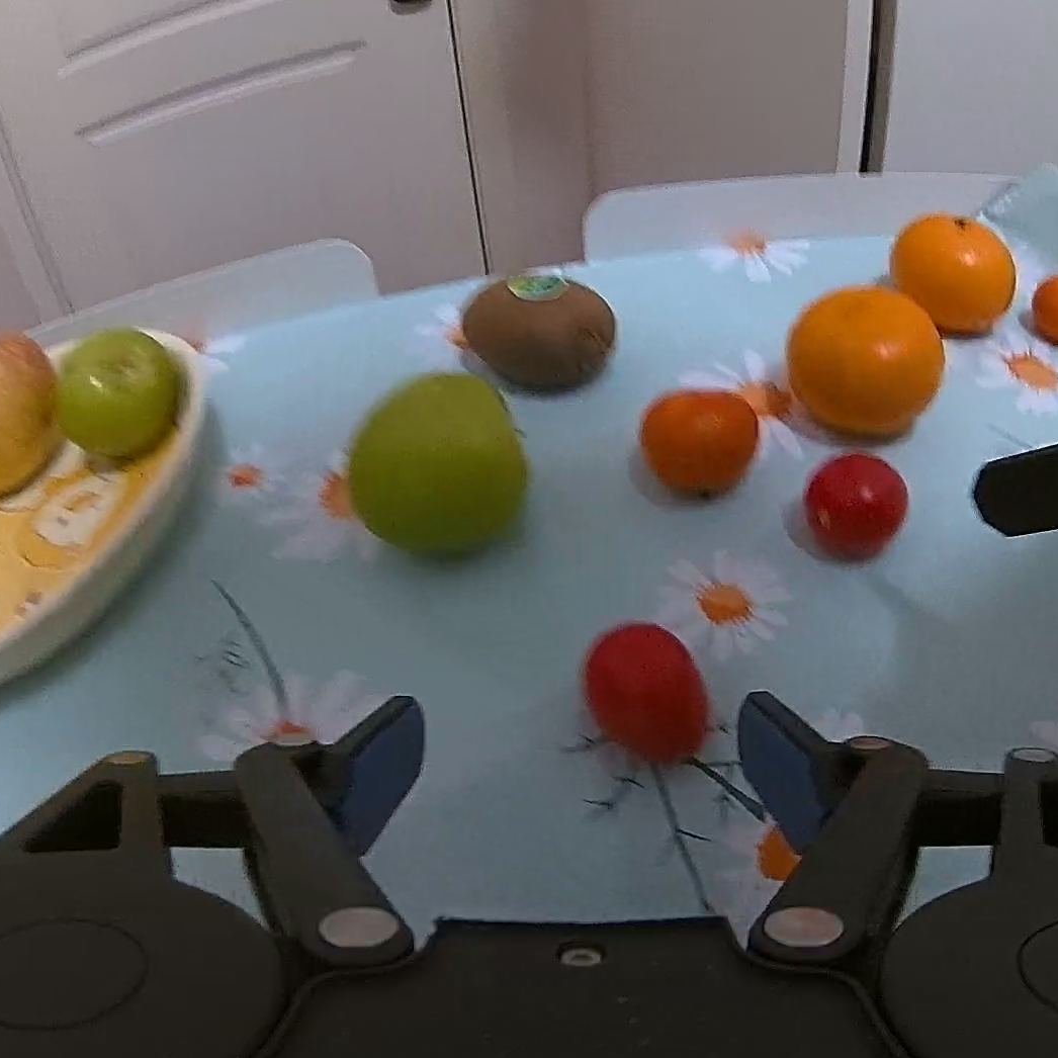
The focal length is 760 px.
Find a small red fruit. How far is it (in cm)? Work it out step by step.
Pixel: (639, 676)
Opposite edges: (613, 629), (679, 760)
Span in pixels = √((679 − 613)² + (760 − 629)²) = 147 px
Physical span ≈ 3.5 cm
Distance = focal length × physical span ÷ span in pixels = 760 × 3.5 ÷ 147 = 18.1 cm
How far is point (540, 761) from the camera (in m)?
0.184
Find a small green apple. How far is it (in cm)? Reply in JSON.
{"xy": [116, 378], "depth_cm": 24.8}
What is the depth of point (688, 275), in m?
0.347
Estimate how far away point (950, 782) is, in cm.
8.9
